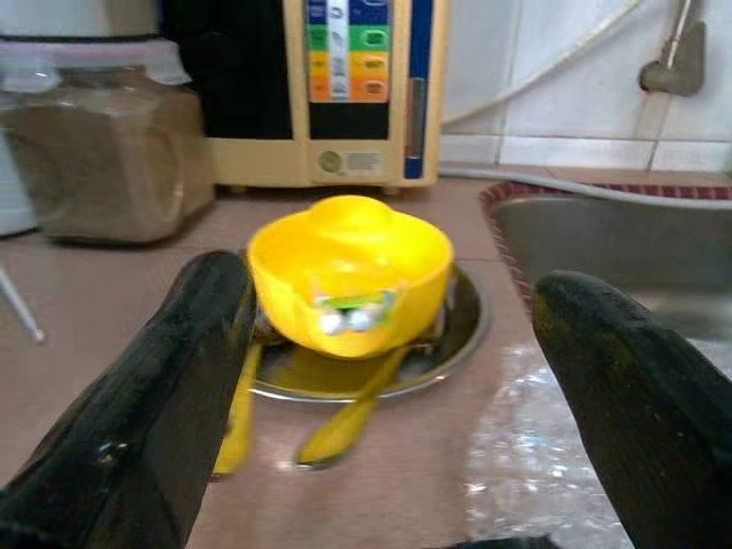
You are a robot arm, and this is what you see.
Say the depth of the cream appliance at (353, 92).
About 392 millimeters from the camera.
Say the depth of point (536, 308).
About 102 millimeters from the camera.
Say the depth of point (596, 402).
About 79 millimeters from the camera.
Say the depth of point (438, 530).
About 169 millimeters from the camera.
Say the depth of point (646, 239).
About 527 millimeters from the camera.
Say the depth of point (438, 405).
About 220 millimeters from the camera.
